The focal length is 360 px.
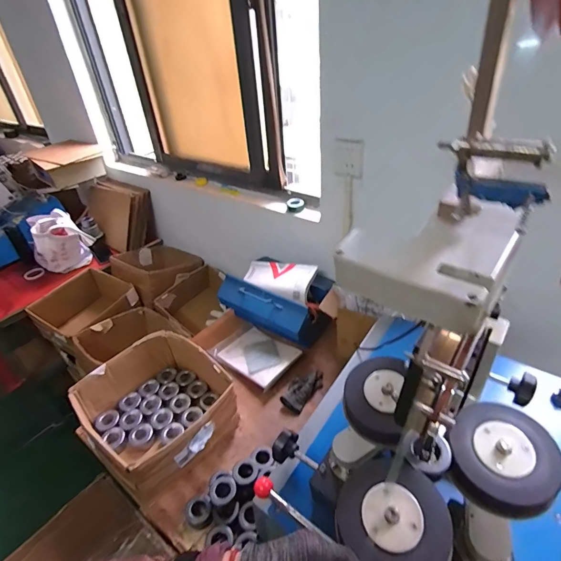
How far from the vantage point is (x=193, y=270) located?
1.60 metres

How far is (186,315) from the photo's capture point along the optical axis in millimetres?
1610

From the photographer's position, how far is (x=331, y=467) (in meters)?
0.63

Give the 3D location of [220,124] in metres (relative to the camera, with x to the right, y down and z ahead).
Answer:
(-0.268, -0.700, 1.597)

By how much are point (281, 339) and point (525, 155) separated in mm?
1074

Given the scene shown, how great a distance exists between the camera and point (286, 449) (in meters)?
0.68

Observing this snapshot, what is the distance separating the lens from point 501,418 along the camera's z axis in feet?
1.64

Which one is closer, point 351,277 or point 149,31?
point 351,277

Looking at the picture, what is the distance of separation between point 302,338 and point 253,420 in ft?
1.09

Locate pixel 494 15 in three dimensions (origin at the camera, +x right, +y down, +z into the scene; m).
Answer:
(0.152, -0.188, 0.252)

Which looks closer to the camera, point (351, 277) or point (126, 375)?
point (351, 277)

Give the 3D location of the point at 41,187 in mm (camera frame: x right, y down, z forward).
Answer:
(-1214, -472, 1813)

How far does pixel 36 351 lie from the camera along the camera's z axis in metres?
1.85

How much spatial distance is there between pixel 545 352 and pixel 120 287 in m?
1.60

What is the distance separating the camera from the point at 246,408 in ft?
3.49

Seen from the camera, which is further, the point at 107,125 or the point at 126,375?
the point at 107,125

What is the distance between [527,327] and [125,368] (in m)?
1.07

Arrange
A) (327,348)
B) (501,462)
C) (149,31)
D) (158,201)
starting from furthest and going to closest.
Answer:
(158,201), (149,31), (327,348), (501,462)

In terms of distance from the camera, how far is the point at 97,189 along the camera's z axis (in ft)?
5.98

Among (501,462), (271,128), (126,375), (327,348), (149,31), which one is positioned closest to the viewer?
(501,462)

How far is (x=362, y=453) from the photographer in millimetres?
584

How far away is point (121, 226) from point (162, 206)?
0.939ft

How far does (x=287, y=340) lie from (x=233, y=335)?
0.21 metres
